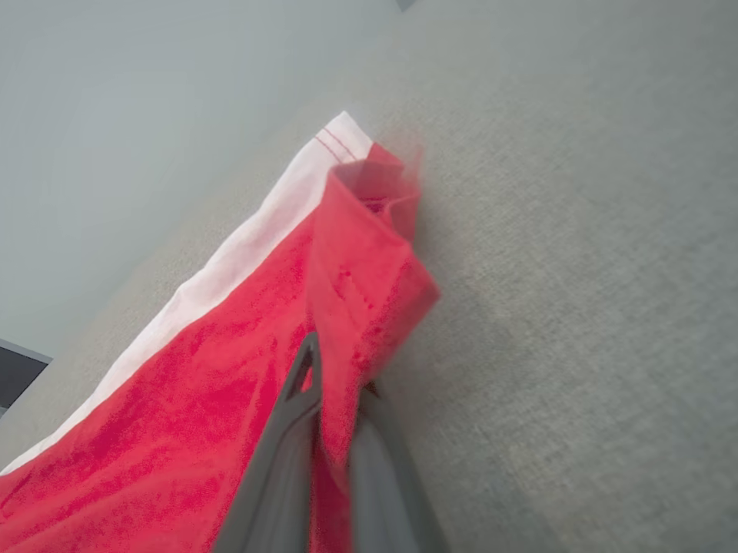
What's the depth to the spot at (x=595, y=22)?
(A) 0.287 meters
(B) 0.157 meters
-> (B) 0.157 meters
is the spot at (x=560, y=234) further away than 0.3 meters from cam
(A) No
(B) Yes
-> (A) No
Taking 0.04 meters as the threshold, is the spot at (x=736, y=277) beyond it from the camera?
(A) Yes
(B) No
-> (A) Yes
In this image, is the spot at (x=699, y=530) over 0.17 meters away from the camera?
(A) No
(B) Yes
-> (A) No
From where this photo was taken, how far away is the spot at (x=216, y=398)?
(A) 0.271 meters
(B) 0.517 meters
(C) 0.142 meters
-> (C) 0.142 meters
